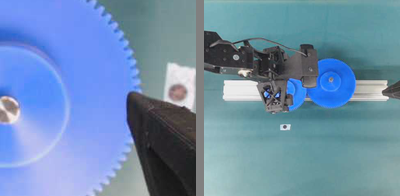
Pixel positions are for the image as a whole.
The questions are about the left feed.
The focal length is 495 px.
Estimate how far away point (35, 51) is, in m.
0.19
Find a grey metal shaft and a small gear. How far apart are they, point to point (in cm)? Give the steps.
Grey metal shaft: pixel (6, 109), depth ≈ 19.0 cm
Small gear: pixel (8, 92), depth ≈ 19.1 cm
Gap in the image plane ≈ 0.7 cm
Depth gap = 19.1 − 19.0 = 0.1 cm
Total distance = √(gap in the image plane² + depth gap²) = √(0.7² + 0.1²) = 0.7 cm
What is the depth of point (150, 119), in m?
0.14
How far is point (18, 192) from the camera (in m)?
0.20
